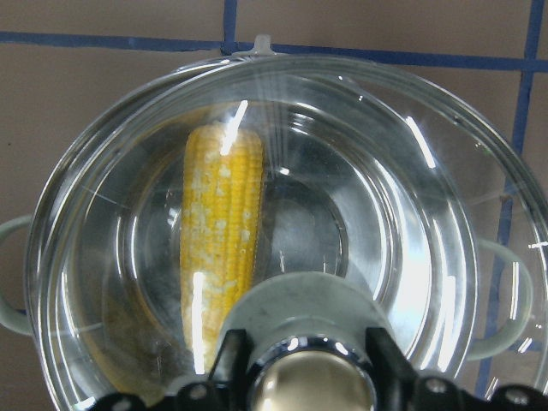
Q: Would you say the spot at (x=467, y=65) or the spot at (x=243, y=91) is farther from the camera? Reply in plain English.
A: It would be the spot at (x=467, y=65).
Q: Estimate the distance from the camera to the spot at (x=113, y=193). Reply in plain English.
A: Its depth is about 209 mm.
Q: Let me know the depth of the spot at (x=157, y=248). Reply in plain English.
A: It's 250 mm away.
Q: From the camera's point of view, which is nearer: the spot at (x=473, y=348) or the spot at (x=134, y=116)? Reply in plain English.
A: The spot at (x=134, y=116) is closer to the camera.
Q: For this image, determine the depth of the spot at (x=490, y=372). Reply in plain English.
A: Its depth is about 356 mm.
